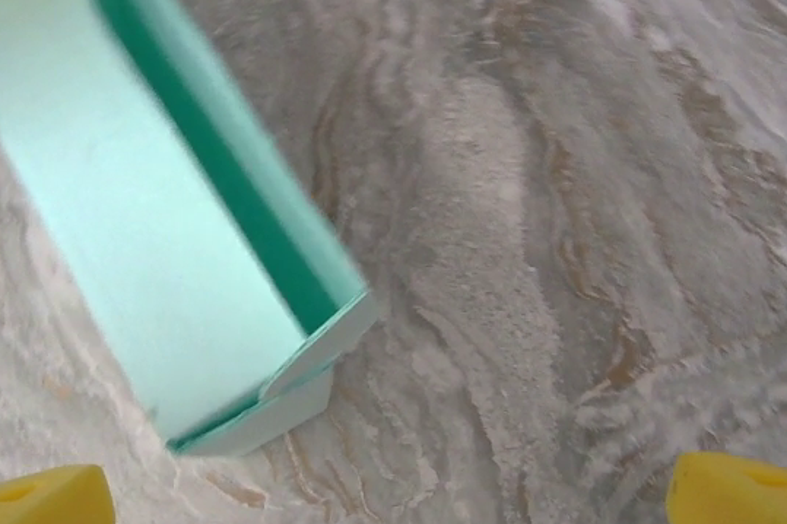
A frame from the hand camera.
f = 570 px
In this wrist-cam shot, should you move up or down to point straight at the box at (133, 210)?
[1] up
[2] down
1
